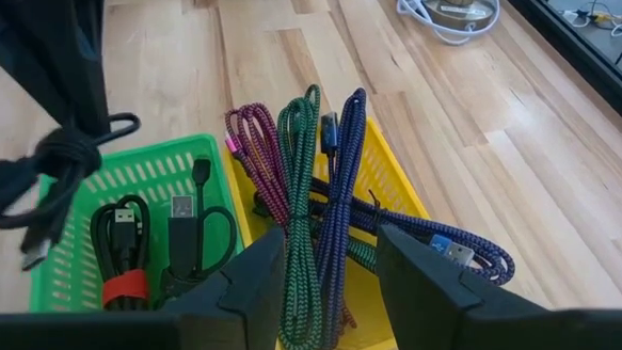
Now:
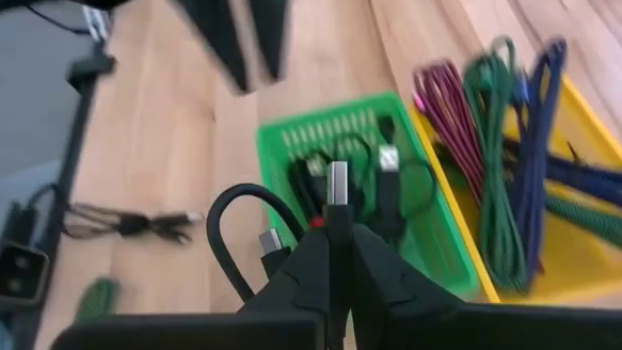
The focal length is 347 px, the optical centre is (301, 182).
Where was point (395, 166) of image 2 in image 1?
[191, 212]
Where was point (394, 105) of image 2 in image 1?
[210, 147]
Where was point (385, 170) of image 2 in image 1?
[179, 216]
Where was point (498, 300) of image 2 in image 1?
out of view
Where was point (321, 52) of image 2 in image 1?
[164, 90]
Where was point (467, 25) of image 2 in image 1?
[312, 72]
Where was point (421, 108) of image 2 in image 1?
[233, 149]
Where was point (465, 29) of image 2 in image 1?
[310, 75]
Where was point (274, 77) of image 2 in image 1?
moved
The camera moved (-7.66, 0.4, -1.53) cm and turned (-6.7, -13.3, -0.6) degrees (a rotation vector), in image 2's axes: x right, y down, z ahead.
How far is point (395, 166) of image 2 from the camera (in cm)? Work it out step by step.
Match in image 1: (191, 212)
Lens distortion: small
Corrected for the turn = (191, 212) rotated by (6.7, 13.3, 0.6) degrees = (275, 170)
Parallax in x = 275 - 395 = -120 px
Pixels from centre = 275 - 301 = -26 px
Depth = (focal length * move right - pixels from centre * move ahead) / parallax = (347 * (-7.66) - (-26) * (-1.53)) / (-120) = (-2658.02 - 39.78) / (-120) = -2697.8 / (-120) = 22.5 cm
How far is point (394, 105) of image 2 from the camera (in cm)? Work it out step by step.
Match in image 1: (210, 147)
Lens distortion: small
Corrected for the turn = (210, 147) rotated by (6.7, 13.3, 0.6) degrees = (292, 106)
Parallax in x = 292 - 394 = -102 px
Pixels from centre = 292 - 301 = -9 px
Depth = (focal length * move right - pixels from centre * move ahead) / parallax = (347 * (-7.66) - (-9) * (-1.53)) / (-102) = (-2658.02 - 13.77) / (-102) = -2671.79 / (-102) = 26.2 cm
